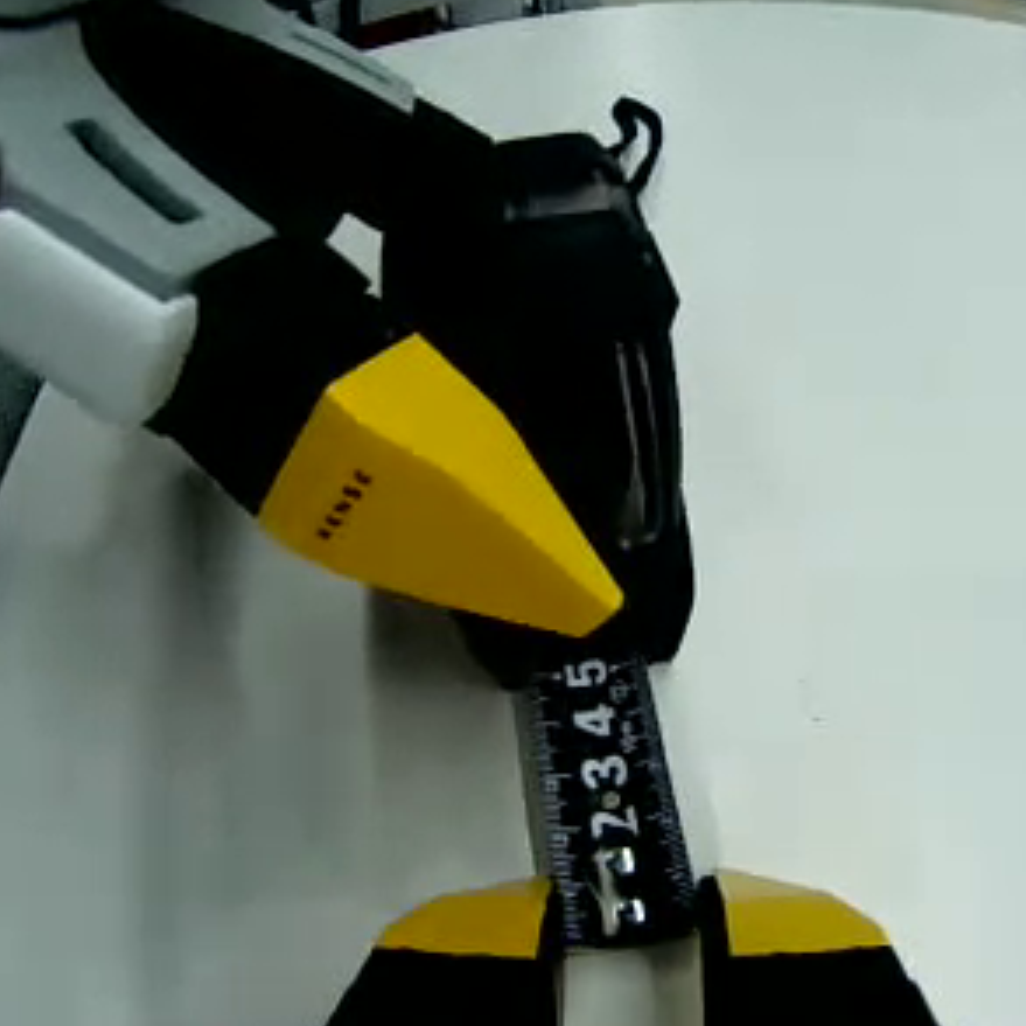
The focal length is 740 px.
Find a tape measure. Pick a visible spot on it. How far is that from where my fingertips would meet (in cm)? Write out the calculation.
Where the fingertips would meet: pixel (633, 871), depth ≈ 12.5 cm
Tape measure: pixel (600, 793), depth ≈ 12.1 cm
Forward = object depth − fingertip depth = 12.1 − 12.5 = -0.4 cm
Right of the fingertips ≈ -0.6 cm
Down from the fingertips ≈ -1.7 cm
Total distance = √(forward² + right² + down²) = √((-0.4)² + (-0.6)² + (-1.7)²) = 1.8 cm
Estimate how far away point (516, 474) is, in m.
0.096
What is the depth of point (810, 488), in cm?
17.5
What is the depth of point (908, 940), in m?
0.115
